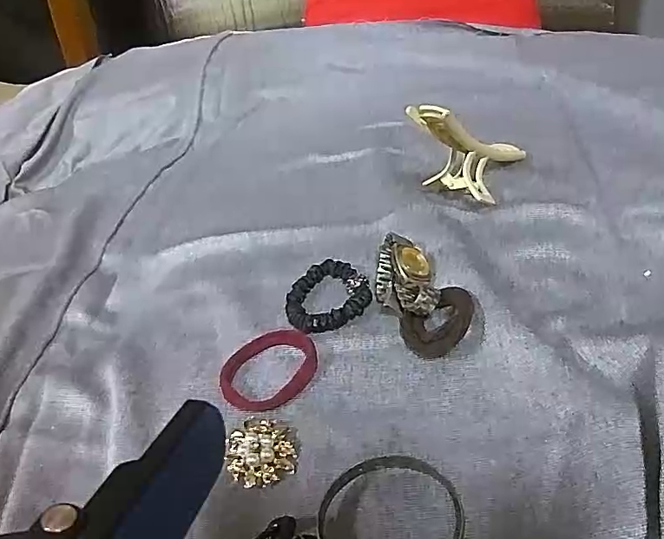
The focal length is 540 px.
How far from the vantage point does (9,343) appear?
1.219 feet

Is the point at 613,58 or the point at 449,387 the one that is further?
the point at 613,58

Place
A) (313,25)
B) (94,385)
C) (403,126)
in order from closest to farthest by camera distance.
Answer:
(94,385)
(403,126)
(313,25)

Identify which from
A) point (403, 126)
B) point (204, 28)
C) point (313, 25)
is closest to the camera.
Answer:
point (403, 126)

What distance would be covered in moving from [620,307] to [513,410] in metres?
0.10

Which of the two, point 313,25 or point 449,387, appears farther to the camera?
point 313,25

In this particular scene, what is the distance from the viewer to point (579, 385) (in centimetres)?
22.1

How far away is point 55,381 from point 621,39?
29.77 inches

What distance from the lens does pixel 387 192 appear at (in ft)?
1.30

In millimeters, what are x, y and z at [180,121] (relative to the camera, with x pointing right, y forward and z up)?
(-203, 656, 186)

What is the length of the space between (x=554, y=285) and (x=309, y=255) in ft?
0.53

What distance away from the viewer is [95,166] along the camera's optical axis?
0.63 metres

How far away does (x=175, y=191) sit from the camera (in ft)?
1.68

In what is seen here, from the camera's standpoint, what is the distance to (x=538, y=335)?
25.2cm

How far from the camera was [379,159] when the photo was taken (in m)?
0.44

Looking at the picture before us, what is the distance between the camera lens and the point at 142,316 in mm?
370

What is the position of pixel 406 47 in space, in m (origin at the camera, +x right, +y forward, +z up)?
(0.095, 0.687, 0.307)

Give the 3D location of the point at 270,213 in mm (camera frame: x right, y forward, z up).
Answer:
(-50, 421, 43)

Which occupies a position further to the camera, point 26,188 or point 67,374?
point 26,188

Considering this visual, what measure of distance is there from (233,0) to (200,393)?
3.308ft

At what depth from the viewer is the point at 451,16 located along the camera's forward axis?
29.87 inches

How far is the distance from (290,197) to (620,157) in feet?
0.89

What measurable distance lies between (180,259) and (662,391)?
13.48 inches
